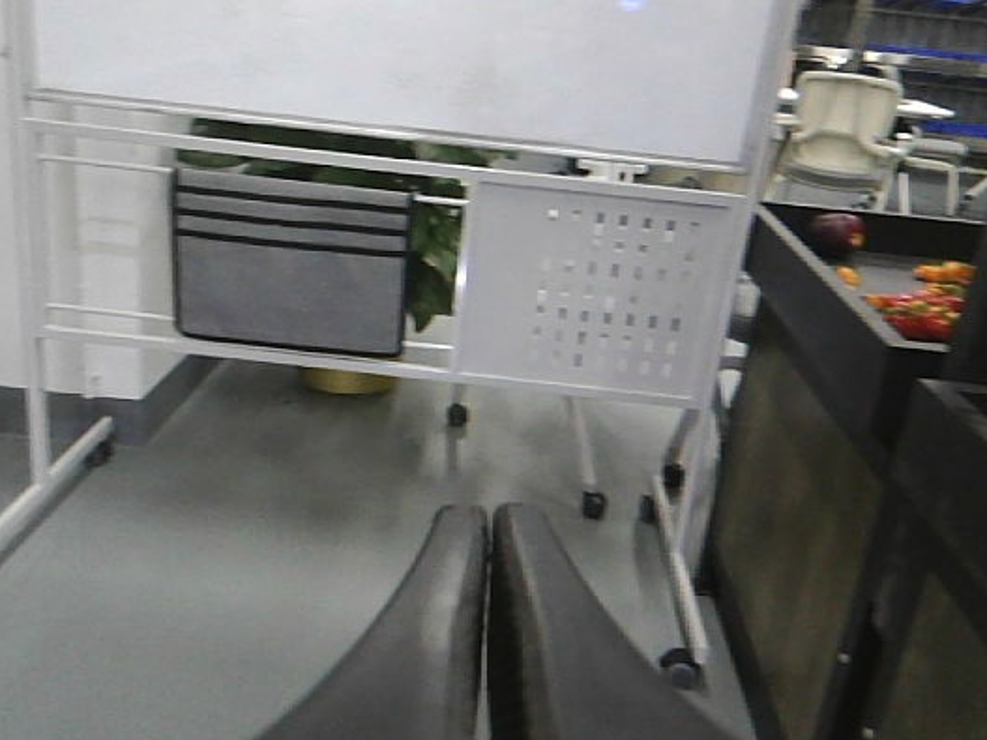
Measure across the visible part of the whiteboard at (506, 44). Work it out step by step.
Actual size ≈ 118.1 cm
Edge pixels: (32, 44), (783, 44)
Size in pixels = 783 - 32 = 751 px
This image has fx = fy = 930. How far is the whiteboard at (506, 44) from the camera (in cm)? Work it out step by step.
Depth = focal length · actual size / size in pixels = 930 · 118.1 / 751 = 146.2 cm
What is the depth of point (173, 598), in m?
1.630
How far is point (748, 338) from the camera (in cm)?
163.8
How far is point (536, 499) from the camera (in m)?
2.067
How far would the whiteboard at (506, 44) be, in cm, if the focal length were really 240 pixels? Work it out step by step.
Depth = focal length · actual size / size in pixels = 240 · 118.1 / 751 = 37.7 cm
